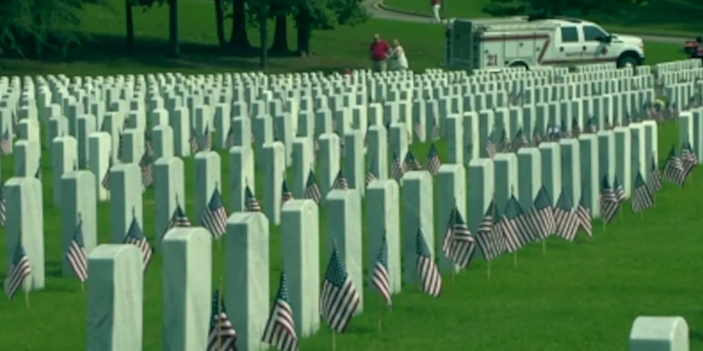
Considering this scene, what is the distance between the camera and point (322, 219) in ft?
52.9

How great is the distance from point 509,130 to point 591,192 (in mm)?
6665

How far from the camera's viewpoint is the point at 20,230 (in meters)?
12.3

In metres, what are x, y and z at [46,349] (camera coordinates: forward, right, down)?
(10.21, -1.76, 1.00)

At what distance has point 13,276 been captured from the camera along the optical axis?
11.9 m

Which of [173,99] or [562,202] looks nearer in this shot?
[562,202]

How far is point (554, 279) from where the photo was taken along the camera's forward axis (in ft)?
40.9

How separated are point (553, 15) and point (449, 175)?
53826 millimetres

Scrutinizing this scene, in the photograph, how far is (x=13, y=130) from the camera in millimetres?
25376

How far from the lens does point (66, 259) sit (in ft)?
42.1

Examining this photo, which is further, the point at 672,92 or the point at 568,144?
the point at 672,92

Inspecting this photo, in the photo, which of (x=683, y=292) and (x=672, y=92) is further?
(x=672, y=92)

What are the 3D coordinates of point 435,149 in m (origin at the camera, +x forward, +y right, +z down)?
(19.94, 0.94, -0.29)

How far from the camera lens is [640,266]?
13.0m

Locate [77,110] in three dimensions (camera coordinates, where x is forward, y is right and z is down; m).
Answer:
(24.19, -3.73, -0.88)

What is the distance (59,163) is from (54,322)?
686 centimetres

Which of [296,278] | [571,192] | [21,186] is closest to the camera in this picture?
[296,278]

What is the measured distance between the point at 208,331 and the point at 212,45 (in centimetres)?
5525

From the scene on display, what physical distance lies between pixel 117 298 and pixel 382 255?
2296 mm

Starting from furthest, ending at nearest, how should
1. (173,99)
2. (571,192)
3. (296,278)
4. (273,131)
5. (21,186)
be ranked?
1. (173,99)
2. (273,131)
3. (571,192)
4. (21,186)
5. (296,278)

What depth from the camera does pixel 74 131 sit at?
912 inches

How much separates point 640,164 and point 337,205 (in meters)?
7.17

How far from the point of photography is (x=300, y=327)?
1031 cm
